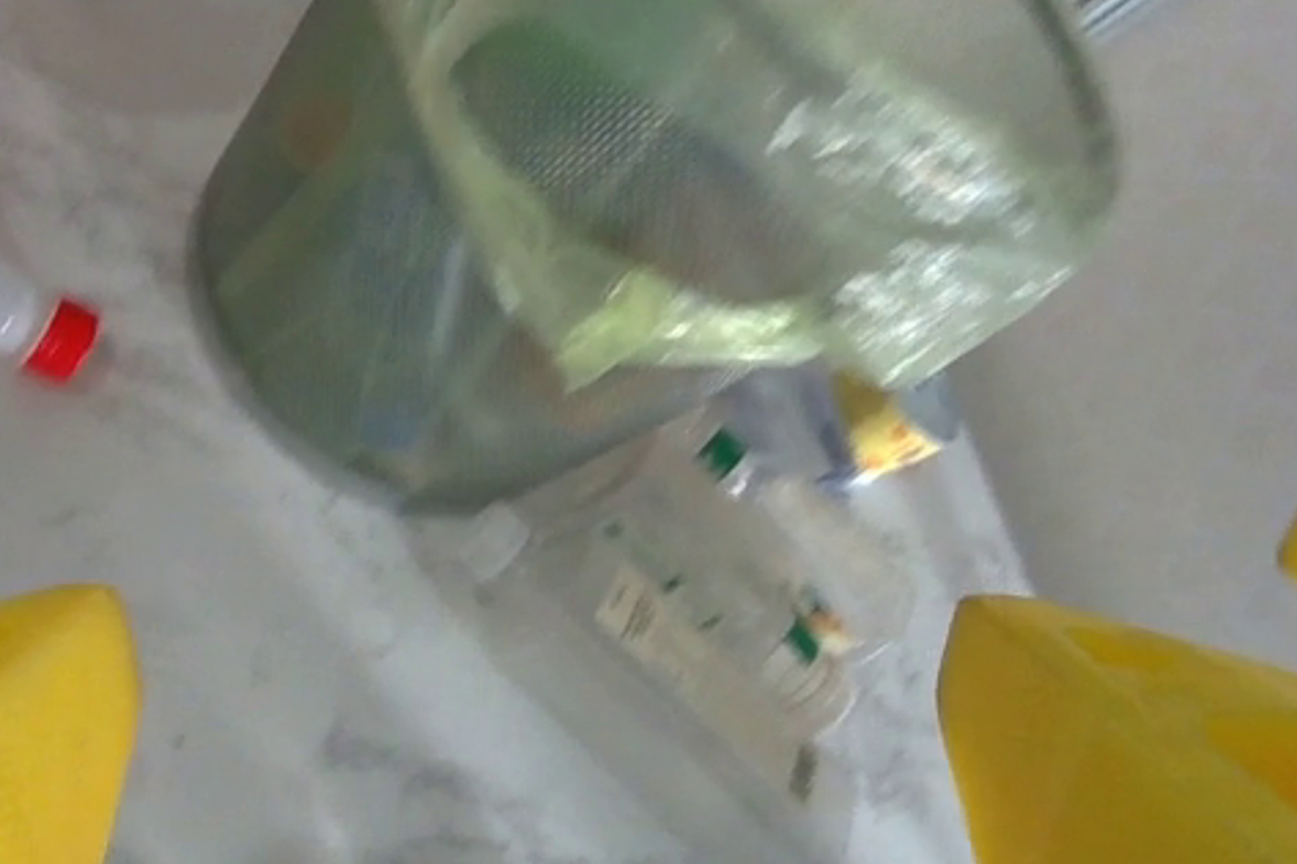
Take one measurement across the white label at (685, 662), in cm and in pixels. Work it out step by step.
Physical span: about 12.1 cm
Edges: (610, 589), (812, 786)
Apparent span = sqrt((812 - 610)^2 + (786 - 589)^2) = 282 px
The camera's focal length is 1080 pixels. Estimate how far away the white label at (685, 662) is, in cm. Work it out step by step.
Distance from the camera = focal length * physical span / apparent span = 1080 * 12.1 / 282 = 46.3 cm
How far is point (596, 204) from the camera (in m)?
0.294
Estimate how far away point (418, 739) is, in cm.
41.4
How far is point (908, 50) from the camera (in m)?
0.448
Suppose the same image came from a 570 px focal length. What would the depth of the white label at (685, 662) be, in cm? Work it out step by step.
Distance from the camera = focal length * physical span / apparent span = 570 * 12.1 / 282 = 24.5 cm
